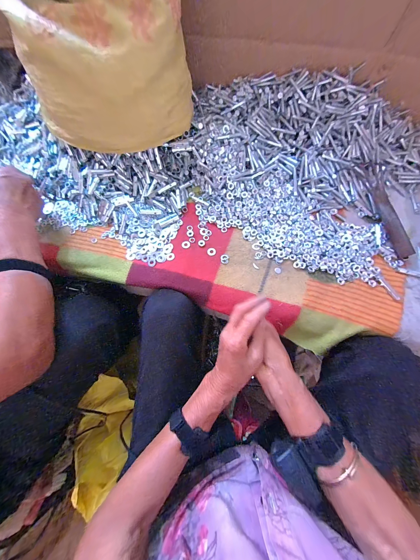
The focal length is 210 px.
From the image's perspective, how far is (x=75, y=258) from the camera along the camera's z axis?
0.451 meters

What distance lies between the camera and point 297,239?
1.383ft

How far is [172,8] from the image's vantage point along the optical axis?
0.322m

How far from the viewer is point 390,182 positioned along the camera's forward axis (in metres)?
0.456

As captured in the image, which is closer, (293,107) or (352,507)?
(352,507)

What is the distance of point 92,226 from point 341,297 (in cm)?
54.2

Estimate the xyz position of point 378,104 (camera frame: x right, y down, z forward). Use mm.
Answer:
(351, -365, 435)

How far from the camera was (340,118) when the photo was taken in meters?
0.431

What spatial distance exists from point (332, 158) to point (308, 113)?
109 mm

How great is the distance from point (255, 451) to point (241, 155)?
0.547 m

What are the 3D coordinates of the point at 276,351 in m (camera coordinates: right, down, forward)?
(0.097, 0.105, 0.306)

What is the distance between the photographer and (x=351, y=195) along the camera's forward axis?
45.1cm

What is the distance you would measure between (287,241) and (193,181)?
250mm

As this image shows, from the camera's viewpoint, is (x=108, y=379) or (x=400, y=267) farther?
(x=108, y=379)

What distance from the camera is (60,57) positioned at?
12.71 inches

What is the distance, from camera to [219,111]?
0.470 meters

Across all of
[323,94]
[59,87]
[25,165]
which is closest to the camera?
[59,87]

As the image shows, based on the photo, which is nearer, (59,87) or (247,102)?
(59,87)

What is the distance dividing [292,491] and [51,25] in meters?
0.732

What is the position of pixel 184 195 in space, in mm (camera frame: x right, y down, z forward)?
(-58, -189, 470)

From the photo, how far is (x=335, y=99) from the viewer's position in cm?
44.1

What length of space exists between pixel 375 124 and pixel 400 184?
13.9cm

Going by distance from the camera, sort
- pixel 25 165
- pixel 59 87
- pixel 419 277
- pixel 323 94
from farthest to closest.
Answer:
pixel 25 165 > pixel 323 94 > pixel 419 277 > pixel 59 87
